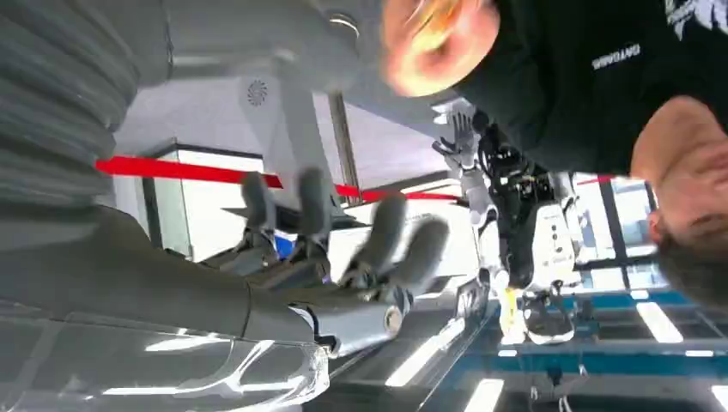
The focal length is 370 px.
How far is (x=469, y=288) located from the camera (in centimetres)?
531.7

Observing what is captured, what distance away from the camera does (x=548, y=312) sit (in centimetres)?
184.8

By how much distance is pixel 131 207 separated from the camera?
11.349 ft
